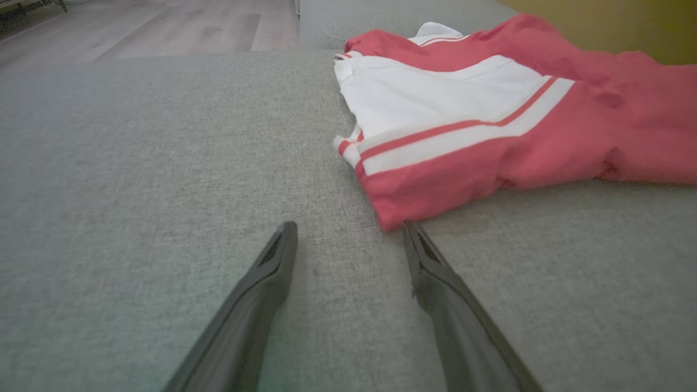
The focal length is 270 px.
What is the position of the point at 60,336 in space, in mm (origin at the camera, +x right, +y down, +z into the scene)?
(-91, 41, 78)

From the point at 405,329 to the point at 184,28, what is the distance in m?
2.101

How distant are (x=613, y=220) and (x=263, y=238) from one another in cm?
15.7

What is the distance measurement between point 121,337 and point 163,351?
0.015 m

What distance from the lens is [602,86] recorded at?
17.6 cm

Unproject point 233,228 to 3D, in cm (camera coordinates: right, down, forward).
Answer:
(-4.6, 0.8, 10.6)

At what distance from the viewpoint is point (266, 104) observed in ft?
0.562

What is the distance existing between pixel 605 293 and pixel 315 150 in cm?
13.8

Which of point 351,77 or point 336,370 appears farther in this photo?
point 351,77

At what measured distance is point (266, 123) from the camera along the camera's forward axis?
156 millimetres

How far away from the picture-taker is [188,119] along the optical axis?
0.516 ft

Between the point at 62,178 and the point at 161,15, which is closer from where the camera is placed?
the point at 62,178

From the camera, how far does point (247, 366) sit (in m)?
0.061

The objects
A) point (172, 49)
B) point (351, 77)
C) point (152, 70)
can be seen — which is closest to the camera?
point (351, 77)

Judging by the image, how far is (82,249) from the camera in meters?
0.097

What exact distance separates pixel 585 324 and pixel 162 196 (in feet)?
0.570

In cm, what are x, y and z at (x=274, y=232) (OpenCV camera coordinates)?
(-2.7, 0.9, 9.6)

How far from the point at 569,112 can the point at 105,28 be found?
236.8 cm

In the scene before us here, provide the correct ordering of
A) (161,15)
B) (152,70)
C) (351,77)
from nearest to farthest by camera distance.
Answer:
(351,77) < (152,70) < (161,15)

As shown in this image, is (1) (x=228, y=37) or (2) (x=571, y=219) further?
(1) (x=228, y=37)

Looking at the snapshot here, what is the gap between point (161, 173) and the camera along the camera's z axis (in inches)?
4.93

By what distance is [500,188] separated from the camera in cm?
12.5

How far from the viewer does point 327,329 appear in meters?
0.084
